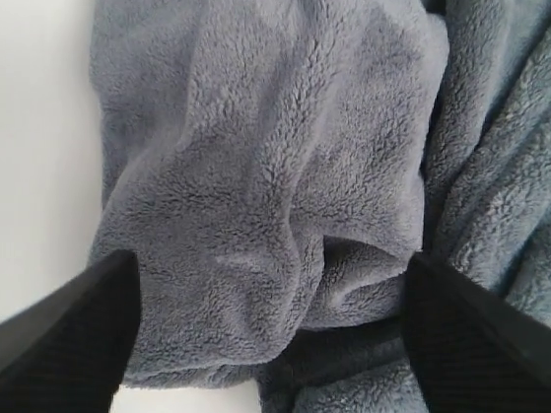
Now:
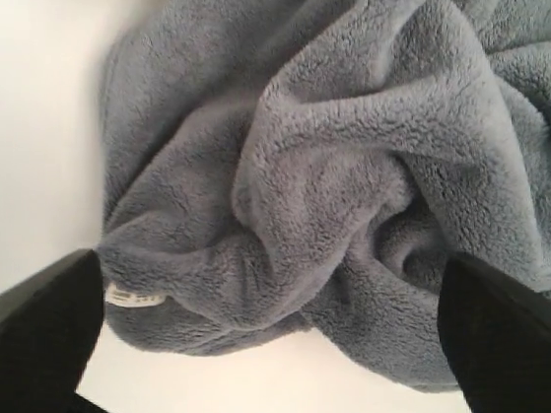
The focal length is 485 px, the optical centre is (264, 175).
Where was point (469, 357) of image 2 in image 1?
on the gripper
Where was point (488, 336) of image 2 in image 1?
on the gripper
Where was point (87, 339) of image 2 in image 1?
on the gripper
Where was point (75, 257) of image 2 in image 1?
on the gripper
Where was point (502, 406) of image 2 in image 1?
on the gripper
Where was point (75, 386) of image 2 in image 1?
on the gripper
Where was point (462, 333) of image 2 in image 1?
on the gripper
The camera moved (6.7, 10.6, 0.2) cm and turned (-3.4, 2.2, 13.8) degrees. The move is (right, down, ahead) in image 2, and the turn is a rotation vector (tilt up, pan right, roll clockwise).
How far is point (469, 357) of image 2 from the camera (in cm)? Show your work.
Same point in image 1: it moves with the camera, so can't triangulate
Depth ≈ 10.5 cm
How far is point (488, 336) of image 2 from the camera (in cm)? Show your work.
Same point in image 1: it moves with the camera, so can't triangulate
Depth ≈ 9.8 cm
